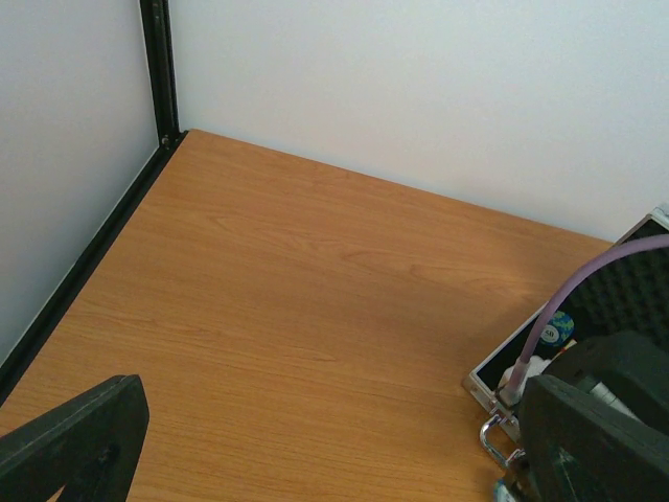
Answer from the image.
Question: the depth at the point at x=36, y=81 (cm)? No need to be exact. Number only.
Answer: 42

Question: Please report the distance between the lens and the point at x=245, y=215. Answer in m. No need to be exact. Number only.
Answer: 0.62

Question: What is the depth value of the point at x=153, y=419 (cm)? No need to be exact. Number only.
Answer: 42

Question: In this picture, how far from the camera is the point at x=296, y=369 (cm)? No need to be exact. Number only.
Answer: 49

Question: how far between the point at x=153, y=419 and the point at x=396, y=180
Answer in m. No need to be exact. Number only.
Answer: 0.55

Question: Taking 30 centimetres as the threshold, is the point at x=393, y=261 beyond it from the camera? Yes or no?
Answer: yes

